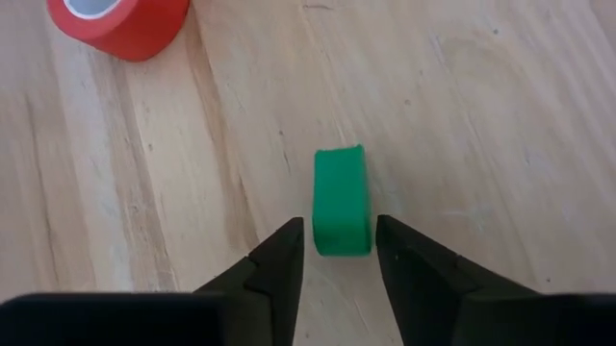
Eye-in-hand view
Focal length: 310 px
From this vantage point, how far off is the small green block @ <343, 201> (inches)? 3.9 in
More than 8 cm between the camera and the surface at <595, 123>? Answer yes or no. yes
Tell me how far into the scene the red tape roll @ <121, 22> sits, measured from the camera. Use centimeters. 13.1 cm
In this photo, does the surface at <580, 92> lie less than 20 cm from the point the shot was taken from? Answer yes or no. yes
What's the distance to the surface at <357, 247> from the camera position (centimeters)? 9.9 cm
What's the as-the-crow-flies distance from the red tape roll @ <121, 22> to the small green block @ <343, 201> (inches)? 4.7 in
